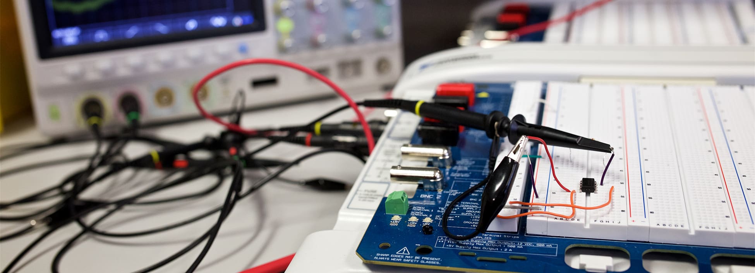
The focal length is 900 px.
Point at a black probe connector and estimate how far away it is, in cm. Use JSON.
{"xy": [492, 124], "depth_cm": 45.5}
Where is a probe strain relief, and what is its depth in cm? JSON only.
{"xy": [391, 104], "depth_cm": 50.6}
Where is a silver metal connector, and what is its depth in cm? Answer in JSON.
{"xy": [428, 153], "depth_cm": 45.8}
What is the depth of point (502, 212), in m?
0.401
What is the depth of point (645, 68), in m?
0.528
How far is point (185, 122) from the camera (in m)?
0.683
